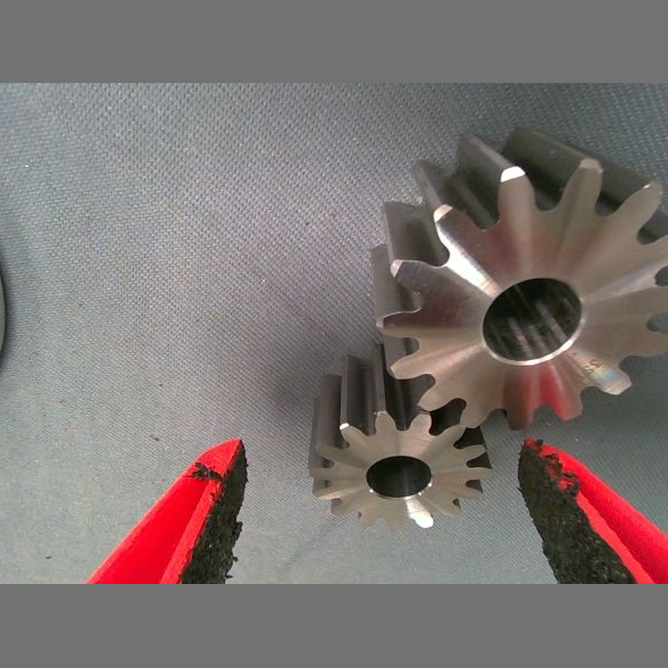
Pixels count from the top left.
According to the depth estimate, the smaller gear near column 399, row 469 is 0.102m from the camera.
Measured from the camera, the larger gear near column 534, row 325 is 0.073m away.
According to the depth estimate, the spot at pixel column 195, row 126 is 0.085m from the camera.
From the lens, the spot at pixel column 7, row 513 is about 0.153m away.
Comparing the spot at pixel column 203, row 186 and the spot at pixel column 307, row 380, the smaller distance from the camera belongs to the spot at pixel column 203, row 186.
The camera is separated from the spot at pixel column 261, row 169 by 0.089m.
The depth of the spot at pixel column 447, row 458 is 0.092m.
